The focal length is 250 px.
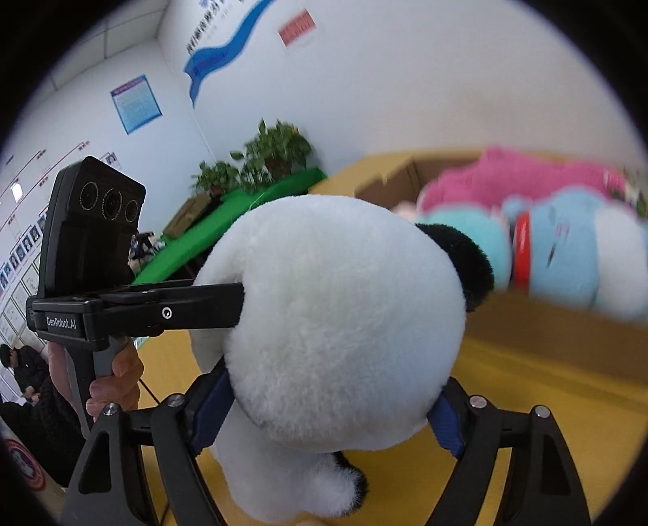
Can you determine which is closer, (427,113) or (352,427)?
(352,427)

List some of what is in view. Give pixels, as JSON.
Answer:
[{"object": "light blue plush", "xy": [567, 246]}]

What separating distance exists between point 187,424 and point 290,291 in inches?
2.29

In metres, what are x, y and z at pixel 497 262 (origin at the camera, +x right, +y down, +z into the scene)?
(0.152, -0.015, 0.183)

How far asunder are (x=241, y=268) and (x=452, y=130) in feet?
3.131

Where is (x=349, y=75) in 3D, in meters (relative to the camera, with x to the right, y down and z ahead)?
(0.100, -0.868, 0.788)

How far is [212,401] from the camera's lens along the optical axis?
0.249 ft

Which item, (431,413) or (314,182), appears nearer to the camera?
(431,413)

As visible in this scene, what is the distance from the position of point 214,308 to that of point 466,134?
96.3 cm

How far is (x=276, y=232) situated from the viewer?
92 mm

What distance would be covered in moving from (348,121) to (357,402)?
3.900 feet

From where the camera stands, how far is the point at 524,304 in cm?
15.0

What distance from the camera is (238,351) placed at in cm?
9.0

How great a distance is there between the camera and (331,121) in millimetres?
1034

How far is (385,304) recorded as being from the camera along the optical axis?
0.079 m

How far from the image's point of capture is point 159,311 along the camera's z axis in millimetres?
90

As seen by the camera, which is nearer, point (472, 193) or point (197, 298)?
point (197, 298)

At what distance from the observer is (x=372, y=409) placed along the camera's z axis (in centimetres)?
7.9
